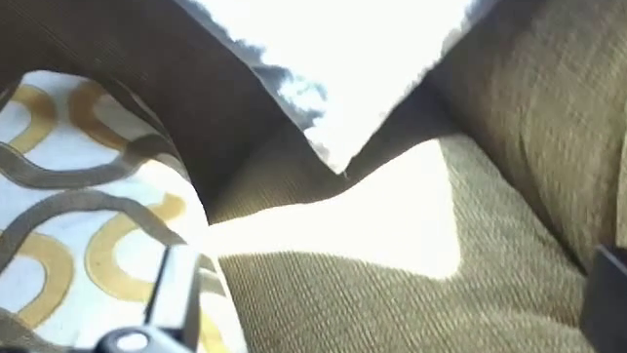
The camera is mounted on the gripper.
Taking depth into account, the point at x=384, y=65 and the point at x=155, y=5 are two hundred seventy-two millimetres apart.
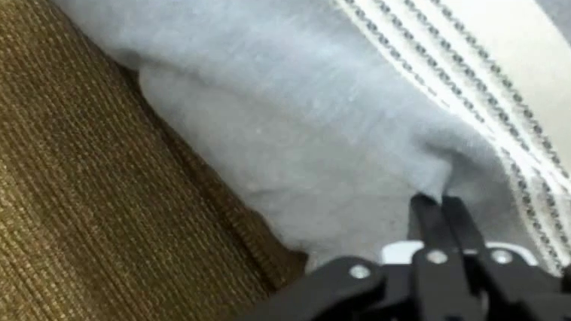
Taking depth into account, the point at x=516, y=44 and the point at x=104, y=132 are two hundred twenty-one millimetres apart.
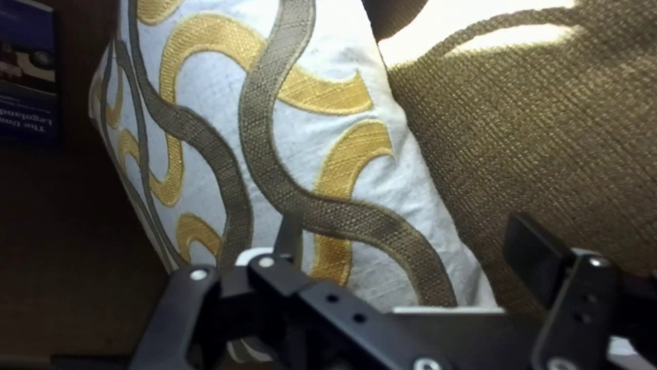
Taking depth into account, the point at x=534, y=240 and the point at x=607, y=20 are one hundred sixty-seven millimetres apart.
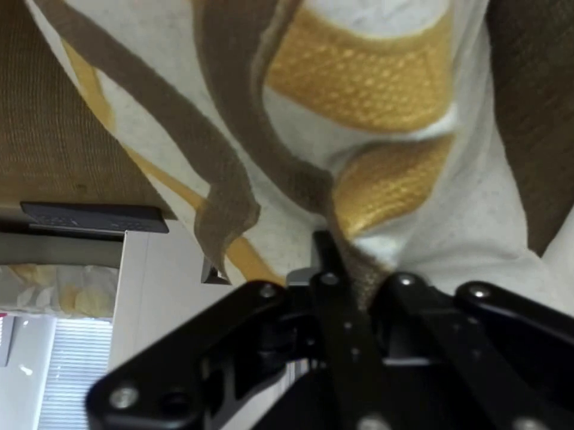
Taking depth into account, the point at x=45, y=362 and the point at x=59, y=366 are one hundred twenty-two millimetres apart.
